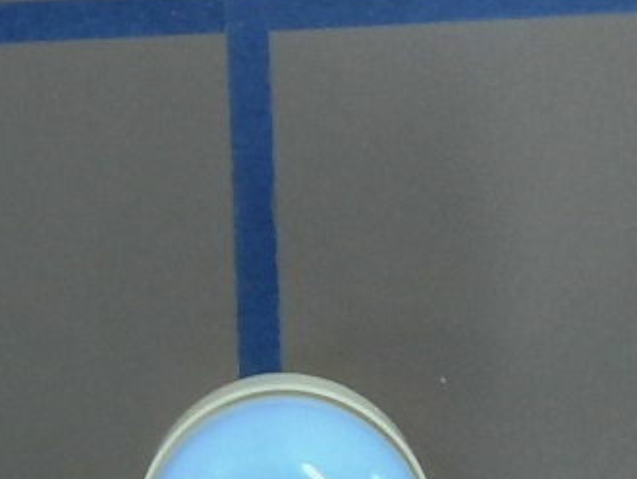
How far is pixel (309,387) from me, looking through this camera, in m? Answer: 0.190 m
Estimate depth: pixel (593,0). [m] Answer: 0.204 m
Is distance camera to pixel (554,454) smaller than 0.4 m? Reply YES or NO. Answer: YES
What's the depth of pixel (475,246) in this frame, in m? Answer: 0.204 m
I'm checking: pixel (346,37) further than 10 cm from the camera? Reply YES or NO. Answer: YES
